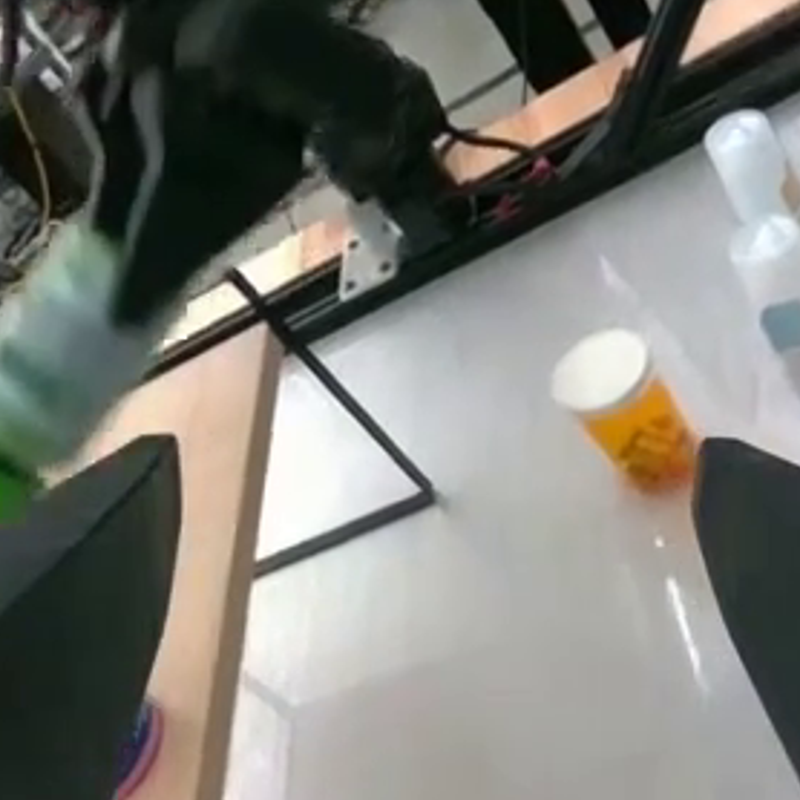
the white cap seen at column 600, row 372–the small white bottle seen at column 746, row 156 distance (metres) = 0.16
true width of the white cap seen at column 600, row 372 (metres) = 0.04
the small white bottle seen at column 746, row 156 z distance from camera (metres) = 0.47
